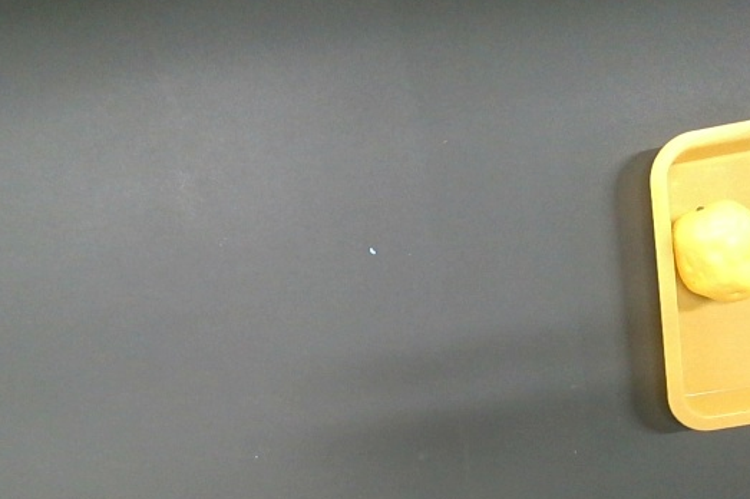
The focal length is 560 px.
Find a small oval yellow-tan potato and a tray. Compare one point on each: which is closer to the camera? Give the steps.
Small oval yellow-tan potato: at (719, 238), depth ≈ 44.9 cm
Tray: at (716, 341), depth ≈ 49.9 cm
Comparison: 44.9 < 49.9
Closer to the camera: small oval yellow-tan potato
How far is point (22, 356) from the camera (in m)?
0.523
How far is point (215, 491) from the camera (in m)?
0.536
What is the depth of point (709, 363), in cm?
50.2
